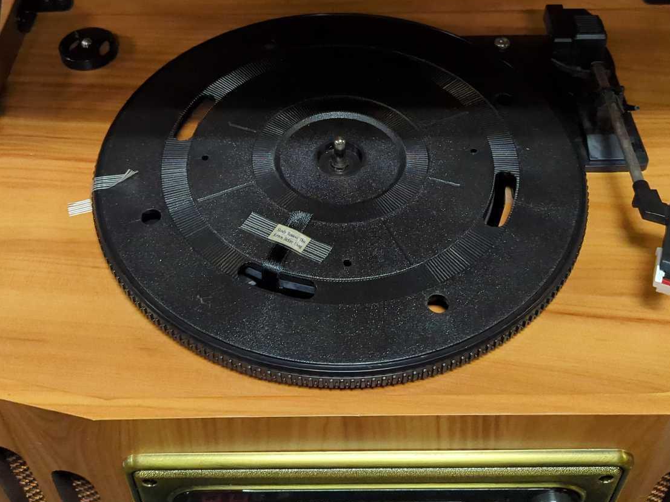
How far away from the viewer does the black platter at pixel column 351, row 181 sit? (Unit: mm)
459mm or so.
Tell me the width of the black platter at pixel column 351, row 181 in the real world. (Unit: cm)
My estimate is 19.6cm.
